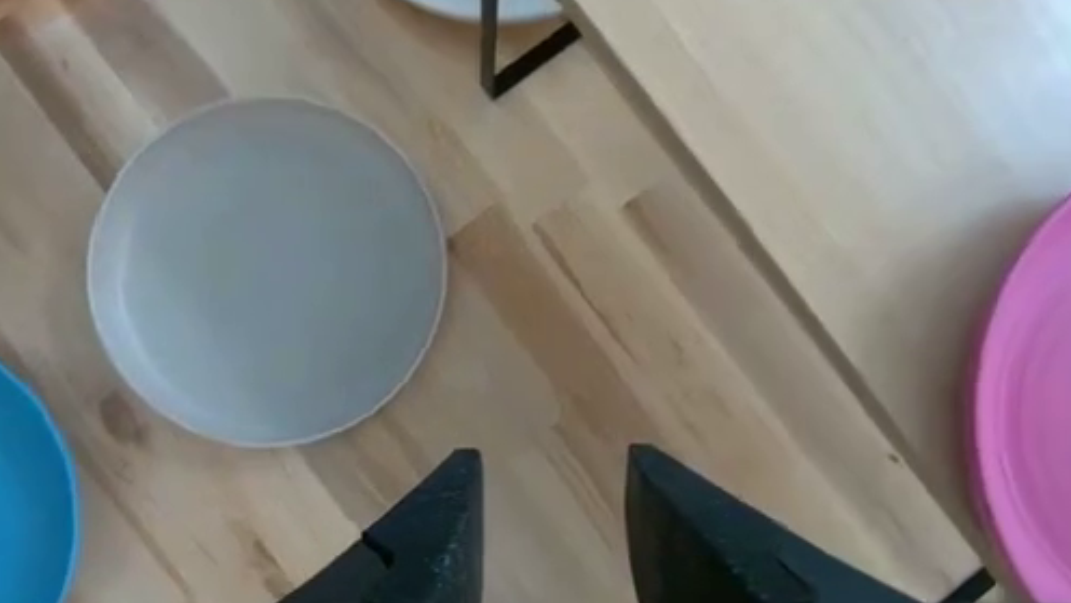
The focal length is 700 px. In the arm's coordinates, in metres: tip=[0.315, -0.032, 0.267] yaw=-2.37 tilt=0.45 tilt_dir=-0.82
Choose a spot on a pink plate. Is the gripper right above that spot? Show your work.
Pink plate: pixel (1069, 424)
Going straight down, the gripper lands at: (505, 439)
Error right in the picture ≈ 0.201 m
Error up in the picture ≈ 0.008 m
Picture right, in the arm's axes = (cos(yaw), sin(yaw)) = (cos(-2.37), sin(-2.37)) = (-0.717, -0.697)
Picture up, in the arm's axes = (-sin(yaw), cos(yaw)) = (0.697, -0.717)
Move = error right * picture right + error up * picture up = 0.201 * (-0.717, -0.697) + 0.008 * (0.697, -0.717) = (-0.139, -0.146) m
Target = tip + move = (0.315, -0.032) + (-0.139, -0.146) = (0.176, -0.178) m
Length of the move = sqrt((-0.139)^2 + (-0.146)^2) = 0.202 m
Lined up (within 0.02 m)? 0.202 >= 0.02, so no
